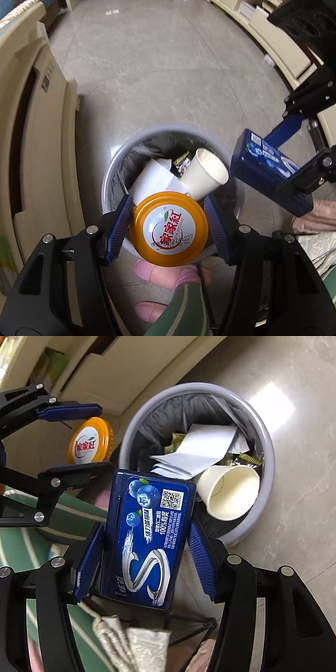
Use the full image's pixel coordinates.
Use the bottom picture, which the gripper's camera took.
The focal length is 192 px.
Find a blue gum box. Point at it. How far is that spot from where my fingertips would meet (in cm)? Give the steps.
Where the fingertips would meet: pixel (146, 530), depth ~ 12.9 cm
Blue gum box: pixel (146, 539), depth ~ 10.3 cm
Forward = object depth - fingertip depth = 10.3 - 12.9 = -2.6 cm
Right of the fingertips ~ 0.0 cm
Down from the fingertips ~ -0.2 cm
Distance = sqrt(forward**2 + right**2 + down**2) = sqrt((-2.6)**2 + 0.0**2 + (-0.2)**2) = 2.6 cm
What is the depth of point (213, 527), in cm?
24.3
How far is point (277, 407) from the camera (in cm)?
35.1
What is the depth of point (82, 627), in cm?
21.1
